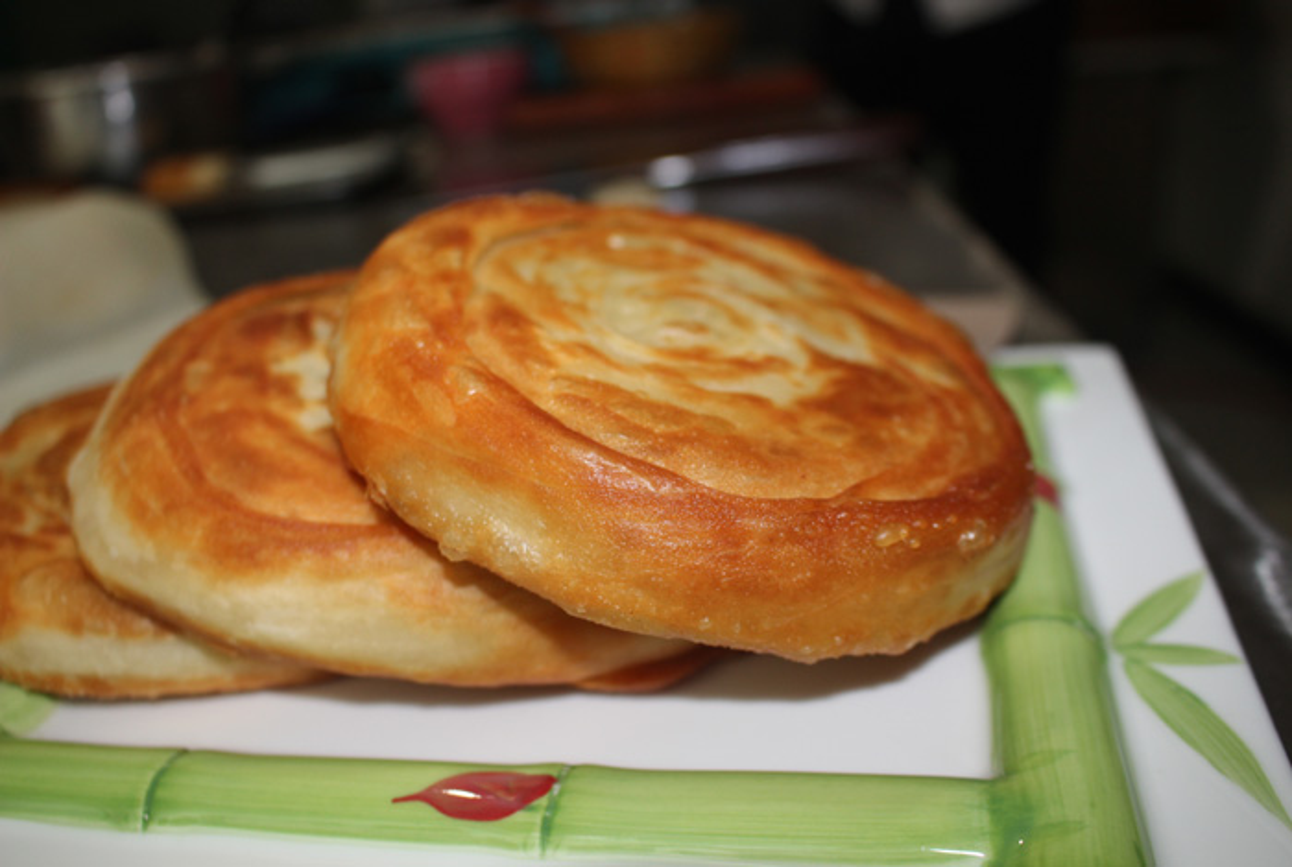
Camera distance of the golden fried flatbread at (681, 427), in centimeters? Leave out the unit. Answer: 28.9
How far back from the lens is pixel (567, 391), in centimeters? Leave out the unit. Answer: 28.9
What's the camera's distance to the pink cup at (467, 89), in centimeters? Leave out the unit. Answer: 95.6
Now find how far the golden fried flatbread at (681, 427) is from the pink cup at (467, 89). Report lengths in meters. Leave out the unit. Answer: 0.711
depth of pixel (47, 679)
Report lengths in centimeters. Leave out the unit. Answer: 29.9
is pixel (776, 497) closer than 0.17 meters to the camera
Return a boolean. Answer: false
